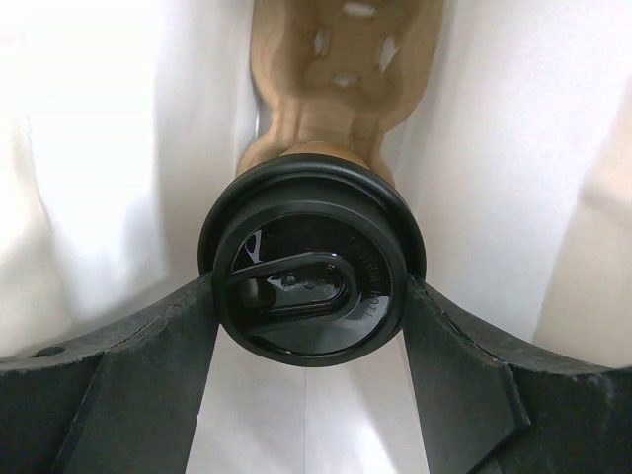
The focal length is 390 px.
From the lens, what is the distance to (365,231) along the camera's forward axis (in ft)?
0.423

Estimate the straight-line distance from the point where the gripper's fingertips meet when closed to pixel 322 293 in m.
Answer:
0.009

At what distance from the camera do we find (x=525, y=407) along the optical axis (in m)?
0.057

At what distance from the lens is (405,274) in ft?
0.449

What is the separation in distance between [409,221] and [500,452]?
0.278ft

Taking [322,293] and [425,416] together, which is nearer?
[425,416]

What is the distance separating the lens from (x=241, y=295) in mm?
143

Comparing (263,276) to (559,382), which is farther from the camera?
(263,276)

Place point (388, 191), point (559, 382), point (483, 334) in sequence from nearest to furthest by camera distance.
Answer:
point (559, 382) → point (483, 334) → point (388, 191)

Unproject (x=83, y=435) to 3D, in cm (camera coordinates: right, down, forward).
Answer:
(-4.1, 3.5, 6.6)

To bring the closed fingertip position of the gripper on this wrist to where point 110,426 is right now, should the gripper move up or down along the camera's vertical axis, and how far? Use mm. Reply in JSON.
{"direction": "down", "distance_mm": 18}

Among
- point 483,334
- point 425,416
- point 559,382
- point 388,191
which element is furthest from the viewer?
point 388,191

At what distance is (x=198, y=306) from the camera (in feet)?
0.404

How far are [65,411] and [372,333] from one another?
105 millimetres

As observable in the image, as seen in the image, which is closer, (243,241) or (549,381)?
(549,381)

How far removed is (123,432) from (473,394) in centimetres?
7.1

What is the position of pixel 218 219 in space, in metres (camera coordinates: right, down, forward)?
(-0.038, -0.006, 0.143)

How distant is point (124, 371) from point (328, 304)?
0.077 meters

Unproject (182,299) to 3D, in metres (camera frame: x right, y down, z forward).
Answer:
(-0.042, 0.019, 0.114)

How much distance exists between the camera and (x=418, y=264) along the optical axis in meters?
0.146

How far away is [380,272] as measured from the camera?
0.447 feet

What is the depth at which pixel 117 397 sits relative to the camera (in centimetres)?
7.6

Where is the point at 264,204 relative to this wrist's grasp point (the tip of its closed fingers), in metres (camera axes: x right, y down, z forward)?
(-0.014, -0.028, -0.020)

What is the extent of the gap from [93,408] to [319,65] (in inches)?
8.30

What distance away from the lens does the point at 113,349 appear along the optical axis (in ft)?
0.254

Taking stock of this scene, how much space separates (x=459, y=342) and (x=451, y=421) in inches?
0.82

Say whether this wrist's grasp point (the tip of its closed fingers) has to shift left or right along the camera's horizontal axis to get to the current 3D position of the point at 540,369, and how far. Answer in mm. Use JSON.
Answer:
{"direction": "right", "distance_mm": 37}
